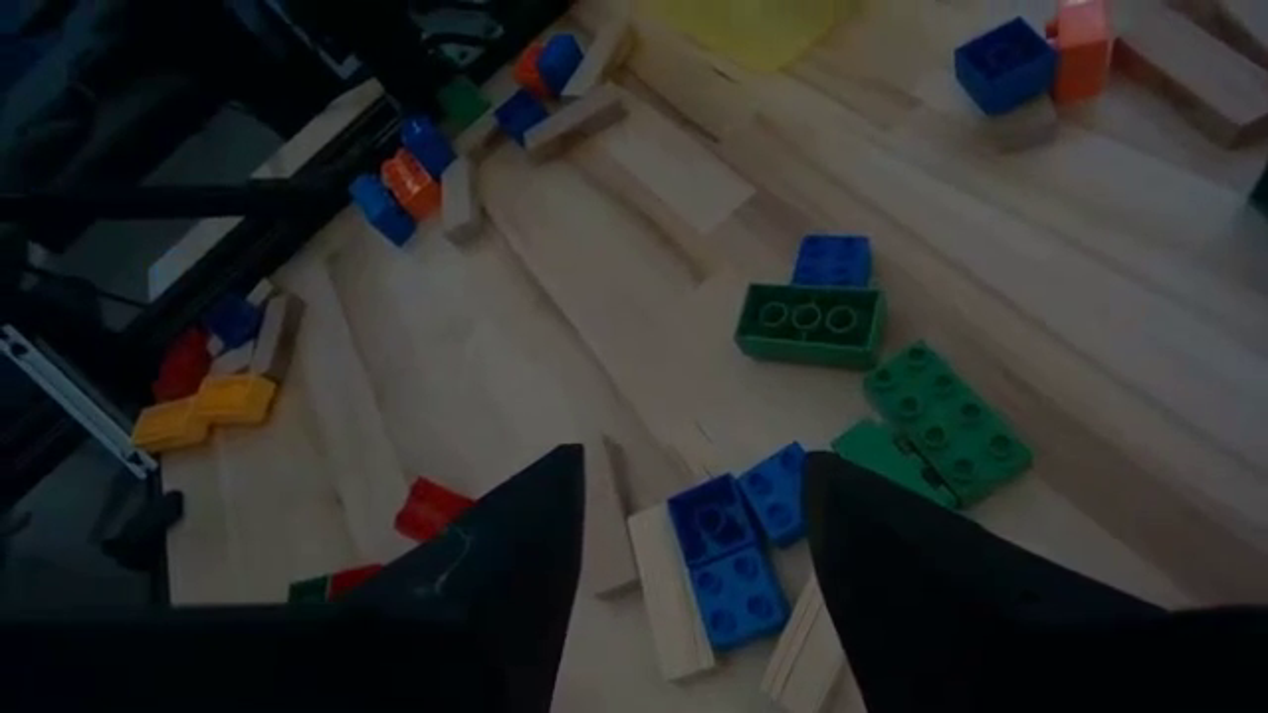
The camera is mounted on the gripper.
The long tan wooden block near <684, 652> and the small square blue studded brick near <835, 256> are 7.5 inches apart.
The estimated width of the small square blue studded brick near <835, 256> is 1.3 inches.
The small square blue studded brick near <835, 256> appears at a camera distance of 12.2 inches.
